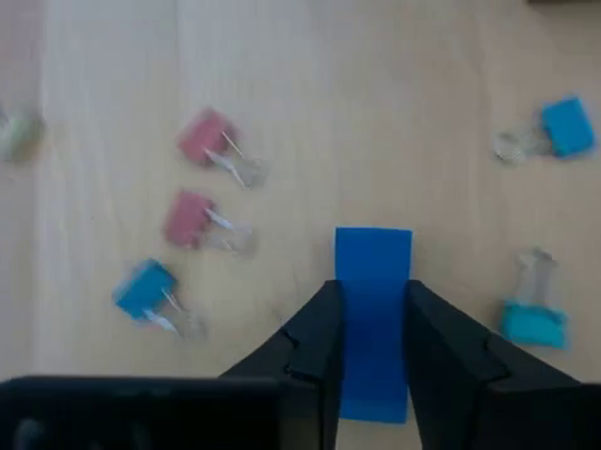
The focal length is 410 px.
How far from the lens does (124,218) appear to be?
12.4 centimetres

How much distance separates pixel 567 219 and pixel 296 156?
76mm

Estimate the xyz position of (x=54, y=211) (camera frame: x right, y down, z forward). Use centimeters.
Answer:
(-7.4, -0.4, 12.8)

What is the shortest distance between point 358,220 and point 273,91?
0.05 metres

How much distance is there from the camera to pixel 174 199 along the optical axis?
122 millimetres

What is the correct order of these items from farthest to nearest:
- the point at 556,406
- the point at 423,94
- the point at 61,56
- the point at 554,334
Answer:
the point at 61,56
the point at 423,94
the point at 554,334
the point at 556,406

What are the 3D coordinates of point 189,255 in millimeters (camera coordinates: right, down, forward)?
(-31, 9, 119)

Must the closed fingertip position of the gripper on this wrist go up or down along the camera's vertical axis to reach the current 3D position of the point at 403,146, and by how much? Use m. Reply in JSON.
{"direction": "up", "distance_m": 0.042}

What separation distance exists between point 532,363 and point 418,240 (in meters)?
0.05

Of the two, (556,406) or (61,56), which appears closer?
(556,406)

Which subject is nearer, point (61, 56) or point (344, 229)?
point (344, 229)

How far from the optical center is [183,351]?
114 millimetres

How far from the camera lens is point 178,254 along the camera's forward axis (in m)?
0.12

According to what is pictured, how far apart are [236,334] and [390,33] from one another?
0.10m

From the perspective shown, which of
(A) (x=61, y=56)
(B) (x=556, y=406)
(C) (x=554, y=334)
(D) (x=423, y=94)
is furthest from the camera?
(A) (x=61, y=56)

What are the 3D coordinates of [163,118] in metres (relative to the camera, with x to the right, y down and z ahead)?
(-0.041, -0.032, 0.127)

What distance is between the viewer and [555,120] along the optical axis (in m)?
0.10

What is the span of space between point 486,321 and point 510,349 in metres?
0.04

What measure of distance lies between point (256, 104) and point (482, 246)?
0.08 meters

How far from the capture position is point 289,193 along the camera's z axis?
11.6cm

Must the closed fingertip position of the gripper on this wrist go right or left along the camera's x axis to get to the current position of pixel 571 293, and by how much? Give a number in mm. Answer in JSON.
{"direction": "right", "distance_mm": 51}

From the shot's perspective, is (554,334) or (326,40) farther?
(326,40)

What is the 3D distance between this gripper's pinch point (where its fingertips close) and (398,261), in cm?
1.5

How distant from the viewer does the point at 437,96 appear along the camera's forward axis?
113 millimetres

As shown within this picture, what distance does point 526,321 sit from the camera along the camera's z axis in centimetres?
9.6

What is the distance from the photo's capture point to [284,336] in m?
0.07

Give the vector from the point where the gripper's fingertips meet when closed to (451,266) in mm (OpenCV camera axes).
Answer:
(21, -9, -3)
